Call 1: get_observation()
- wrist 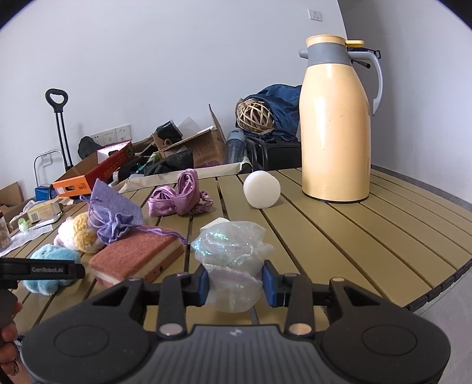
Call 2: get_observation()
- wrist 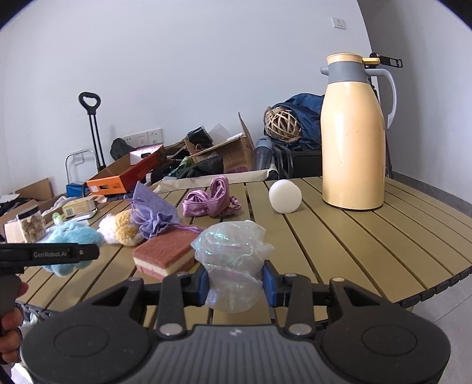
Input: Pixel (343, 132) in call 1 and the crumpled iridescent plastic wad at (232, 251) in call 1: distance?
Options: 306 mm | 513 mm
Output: 306 mm
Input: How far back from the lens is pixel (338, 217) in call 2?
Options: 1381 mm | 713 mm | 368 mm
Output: 368 mm
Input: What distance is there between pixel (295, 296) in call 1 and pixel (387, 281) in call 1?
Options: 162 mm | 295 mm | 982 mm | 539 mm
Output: 162 mm
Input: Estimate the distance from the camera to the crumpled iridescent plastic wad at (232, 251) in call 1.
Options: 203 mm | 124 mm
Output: 124 mm
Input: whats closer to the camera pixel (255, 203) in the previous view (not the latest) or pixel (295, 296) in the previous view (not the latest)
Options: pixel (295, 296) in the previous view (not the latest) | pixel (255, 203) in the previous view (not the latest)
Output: pixel (295, 296) in the previous view (not the latest)
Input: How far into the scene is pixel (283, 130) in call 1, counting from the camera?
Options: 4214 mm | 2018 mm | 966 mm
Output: 966 mm
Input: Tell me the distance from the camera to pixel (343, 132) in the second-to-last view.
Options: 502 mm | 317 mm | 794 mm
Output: 317 mm
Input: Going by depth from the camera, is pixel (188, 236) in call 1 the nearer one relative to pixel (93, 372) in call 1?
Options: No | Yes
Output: No
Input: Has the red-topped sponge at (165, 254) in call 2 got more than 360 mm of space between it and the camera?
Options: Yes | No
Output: No
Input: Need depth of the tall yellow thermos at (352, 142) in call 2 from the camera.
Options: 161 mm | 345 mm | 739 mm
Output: 345 mm
